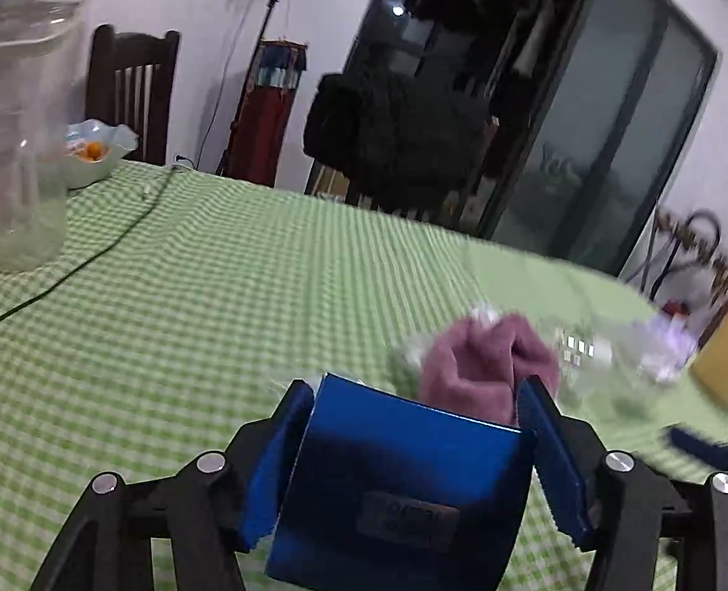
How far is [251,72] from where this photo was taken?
136.4 centimetres

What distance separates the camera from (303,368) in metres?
0.318

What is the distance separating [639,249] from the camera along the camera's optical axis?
2.362 metres

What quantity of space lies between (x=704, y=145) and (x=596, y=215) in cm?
109.7

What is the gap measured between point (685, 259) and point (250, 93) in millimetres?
2953

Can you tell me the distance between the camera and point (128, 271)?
341mm

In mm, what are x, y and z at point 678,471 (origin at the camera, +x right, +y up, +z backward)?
(350, -207, -305)

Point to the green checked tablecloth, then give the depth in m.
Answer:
(163, 336), 0.293 m

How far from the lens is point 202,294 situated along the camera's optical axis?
1.154ft

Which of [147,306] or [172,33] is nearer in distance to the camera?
[147,306]

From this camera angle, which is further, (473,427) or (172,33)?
(172,33)

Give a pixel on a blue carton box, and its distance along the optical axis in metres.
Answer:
[399,502], 0.086 metres

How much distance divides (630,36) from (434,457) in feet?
8.686

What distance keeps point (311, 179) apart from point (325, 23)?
0.787 metres

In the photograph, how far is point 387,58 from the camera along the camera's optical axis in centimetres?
293.1

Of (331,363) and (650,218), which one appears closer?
(331,363)

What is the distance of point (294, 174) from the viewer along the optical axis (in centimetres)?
182.1

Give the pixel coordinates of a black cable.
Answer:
(67, 275)

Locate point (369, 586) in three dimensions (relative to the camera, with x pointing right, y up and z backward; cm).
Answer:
(-0.1, -7.3, -7.9)

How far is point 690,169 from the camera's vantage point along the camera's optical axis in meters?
1.978
